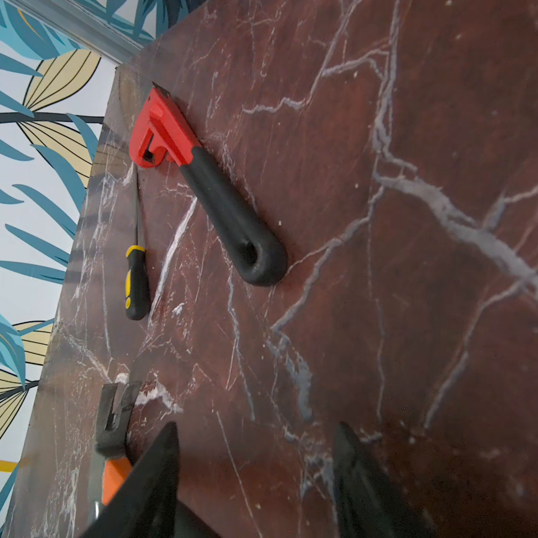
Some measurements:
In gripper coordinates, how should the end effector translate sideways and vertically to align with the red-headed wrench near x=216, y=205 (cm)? left by 2, then up by 4
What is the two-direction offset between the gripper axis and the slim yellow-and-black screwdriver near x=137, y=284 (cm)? left by 9, then down by 3
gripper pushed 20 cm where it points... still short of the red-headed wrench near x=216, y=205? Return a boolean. False
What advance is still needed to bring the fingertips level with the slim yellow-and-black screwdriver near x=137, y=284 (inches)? 6
